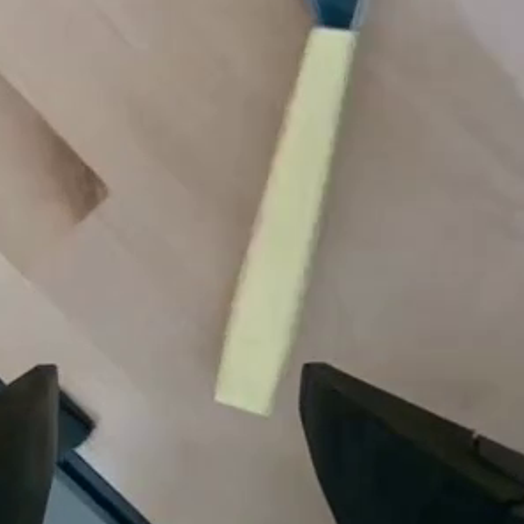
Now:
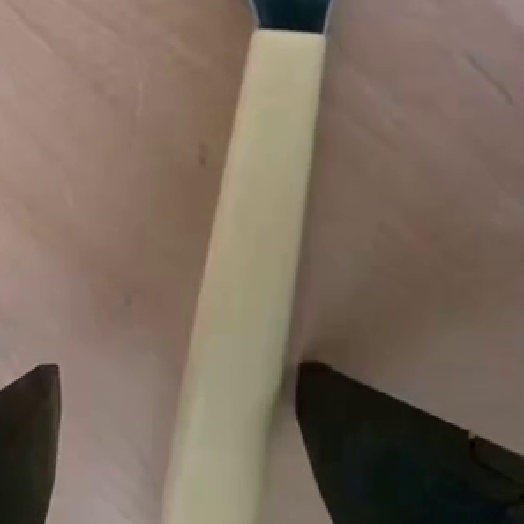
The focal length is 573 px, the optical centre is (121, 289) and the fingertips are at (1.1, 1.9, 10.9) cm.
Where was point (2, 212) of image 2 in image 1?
[136, 139]
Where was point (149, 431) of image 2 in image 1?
[214, 298]
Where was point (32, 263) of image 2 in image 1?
[151, 175]
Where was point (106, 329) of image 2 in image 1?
[194, 226]
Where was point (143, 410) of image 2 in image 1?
[211, 279]
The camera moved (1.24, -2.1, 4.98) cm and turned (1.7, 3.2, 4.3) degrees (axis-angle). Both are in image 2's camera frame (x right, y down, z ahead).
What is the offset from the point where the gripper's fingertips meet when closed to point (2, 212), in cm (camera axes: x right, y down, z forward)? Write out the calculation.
Match in image 1: (136, 139)
Lens distortion: small
With the camera's turn undone = (136, 139) rotated by (-1.7, -3.2, -4.3) degrees = (93, 157)
Shift in x = 93 - 2 = 91 px
Pixels from centre = 93 - 121 = -28 px
Depth = (focal length × move right - pixels from centre × move ahead) / shift = (573 × 1.24 - (-28) × 4.98) / 91 = (710.52 - (-139.44)) / 91 = 849.96 / 91 = 9.3 cm
Right of the camera = (x - centre x) × depth / focal length = (2 - 121) × 9.3 / 573 = -1.9 cm
Down from the camera = (y - centre y) × depth / focal length = (212 - 289) × 9.3 / 573 = -1.2 cm
Offset = (right, down, depth) - fingertips = (-1.9, -1.2, 9.3) - (1.1, 1.9, 10.9) = (-3.0, -3.1, -1.6) cm
Between the fingers? no
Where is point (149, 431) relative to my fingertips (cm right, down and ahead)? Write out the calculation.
Match in image 1: (214, 298)
Lens distortion: small
With the camera's turn undone = (214, 298) rotated by (-1.7, -3.2, -4.3) degrees = (183, 309)
Shift in y = 309 - 431 = -122 px
Pixels from centre = 309 - 289 = 20 px
Depth = (focal length × move down - pixels from centre × move ahead) / shift = (573 × (-2.1) - 20 × 4.98) / (-122) = (-1203.3 - 99.6) / (-122) = -1302.9 / (-122) = 10.7 cm
Right of the camera = (x - centre x) × depth / focal length = (149 - 121) × 10.7 / 573 = 0.5 cm
Down from the camera = (y - centre y) × depth / focal length = (431 - 289) × 10.7 / 573 = 2.7 cm
Offset = (right, down, depth) - fingertips = (0.5, 2.7, 10.7) - (1.1, 1.9, 10.9) = (-0.6, 0.8, -0.2) cm
Between the fingers? yes
